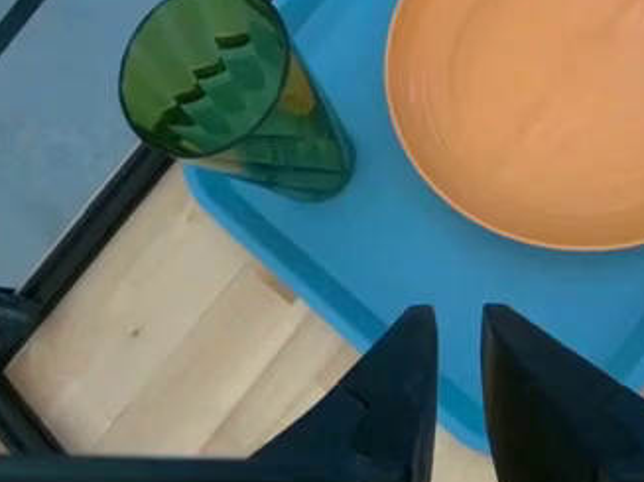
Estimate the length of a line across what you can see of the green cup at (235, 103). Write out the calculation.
Real size ≈ 8.3 cm
Opposite edges: (157, 147), (304, 66)
Apparent size = √((304 - 157)² + (147 - 66)²) = 168 px
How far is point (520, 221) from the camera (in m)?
0.39
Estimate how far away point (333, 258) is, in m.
0.43
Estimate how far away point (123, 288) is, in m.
0.47
